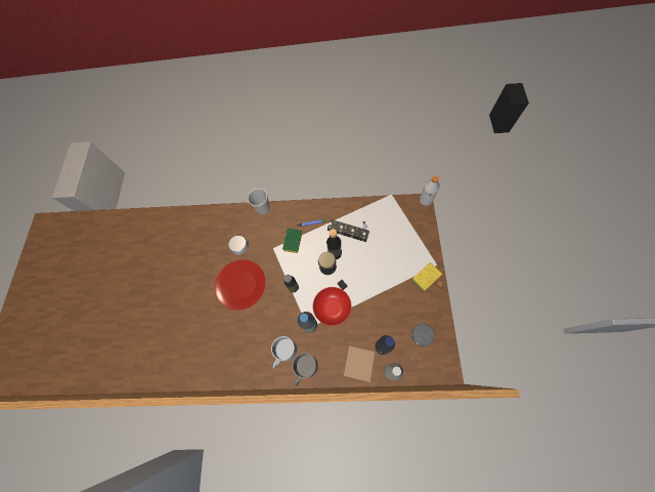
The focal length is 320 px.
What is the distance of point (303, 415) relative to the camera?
6.132 ft

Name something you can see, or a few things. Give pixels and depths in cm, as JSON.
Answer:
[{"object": "plate", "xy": [239, 285], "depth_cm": 139.6}, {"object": "bowl", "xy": [332, 305], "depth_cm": 134.0}, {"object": "bottle", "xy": [430, 191], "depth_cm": 138.0}, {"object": "sponge", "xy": [427, 277], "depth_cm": 133.8}]

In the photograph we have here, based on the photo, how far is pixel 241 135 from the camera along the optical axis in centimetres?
266.0

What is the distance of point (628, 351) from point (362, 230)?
1.836 meters

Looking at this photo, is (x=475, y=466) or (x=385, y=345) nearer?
(x=385, y=345)

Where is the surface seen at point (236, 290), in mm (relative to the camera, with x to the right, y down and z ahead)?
(-394, 193, 1388)

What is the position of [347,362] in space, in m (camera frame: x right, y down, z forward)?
(0.077, 0.449, 1.235)

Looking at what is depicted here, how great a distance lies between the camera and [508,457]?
1.738 meters

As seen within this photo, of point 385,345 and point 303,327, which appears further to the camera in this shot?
point 303,327

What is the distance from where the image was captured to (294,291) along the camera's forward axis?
1358 mm

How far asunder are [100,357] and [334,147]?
6.638 ft

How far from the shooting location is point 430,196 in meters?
1.415

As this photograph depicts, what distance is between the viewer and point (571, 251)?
213.9 cm

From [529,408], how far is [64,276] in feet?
8.219

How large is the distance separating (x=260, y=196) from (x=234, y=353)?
69.8cm

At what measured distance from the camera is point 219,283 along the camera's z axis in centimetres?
139.4

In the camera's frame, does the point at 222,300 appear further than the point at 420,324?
Yes

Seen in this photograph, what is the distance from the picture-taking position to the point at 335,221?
144.9 cm
